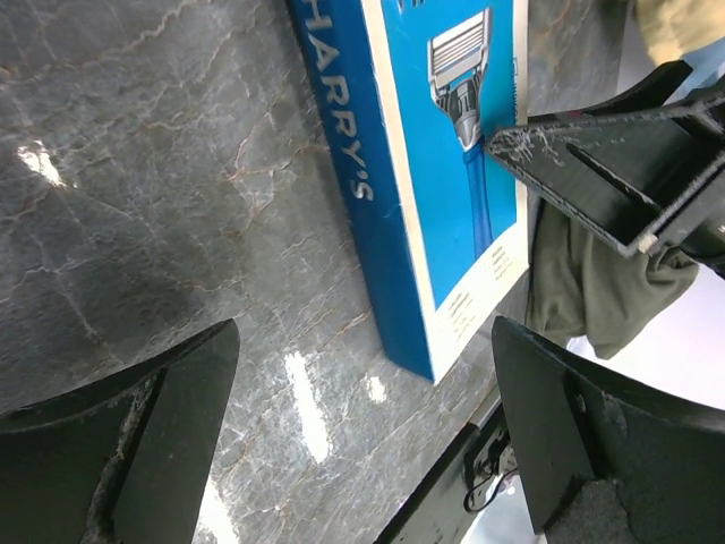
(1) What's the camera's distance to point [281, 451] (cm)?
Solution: 20.0 centimetres
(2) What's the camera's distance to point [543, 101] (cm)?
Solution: 33.9 centimetres
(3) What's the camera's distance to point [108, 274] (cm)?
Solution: 12.6 centimetres
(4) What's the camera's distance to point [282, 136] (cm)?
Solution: 16.2 centimetres
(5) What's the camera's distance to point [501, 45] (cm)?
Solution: 20.1 centimetres
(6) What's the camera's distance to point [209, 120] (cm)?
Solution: 13.9 centimetres
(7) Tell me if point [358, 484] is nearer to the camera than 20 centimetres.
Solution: no
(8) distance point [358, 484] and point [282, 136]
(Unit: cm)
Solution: 20.0 centimetres
